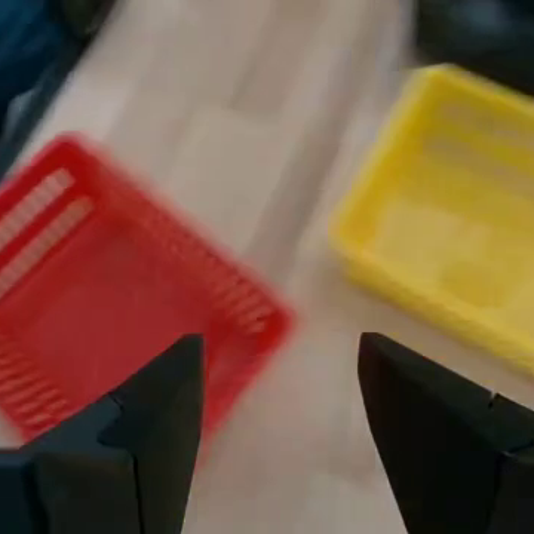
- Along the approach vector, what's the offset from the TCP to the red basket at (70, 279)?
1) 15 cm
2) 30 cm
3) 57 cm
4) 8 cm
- 1)
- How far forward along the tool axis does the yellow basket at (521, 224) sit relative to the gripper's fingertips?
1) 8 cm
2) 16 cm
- 2)
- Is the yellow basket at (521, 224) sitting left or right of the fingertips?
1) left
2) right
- 2)
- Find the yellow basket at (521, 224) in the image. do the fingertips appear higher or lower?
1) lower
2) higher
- 1)
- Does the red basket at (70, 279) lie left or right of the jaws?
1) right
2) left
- 2)
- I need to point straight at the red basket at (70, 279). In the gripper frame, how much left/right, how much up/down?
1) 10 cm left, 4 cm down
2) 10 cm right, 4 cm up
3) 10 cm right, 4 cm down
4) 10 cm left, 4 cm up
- 1)
